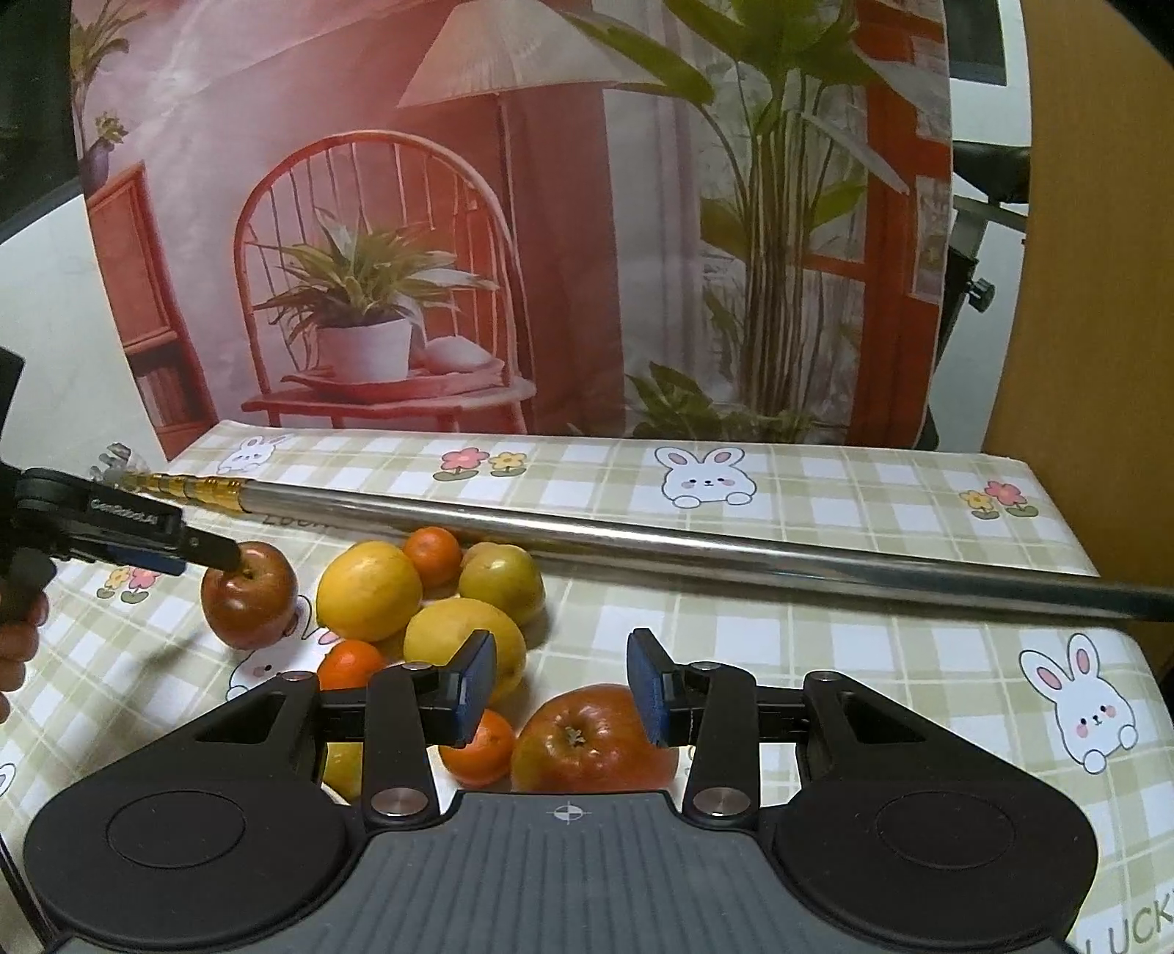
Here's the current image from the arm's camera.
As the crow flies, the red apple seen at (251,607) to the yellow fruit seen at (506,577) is 14.9 centimeters.
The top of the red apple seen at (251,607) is 6.1 centimeters above the table.
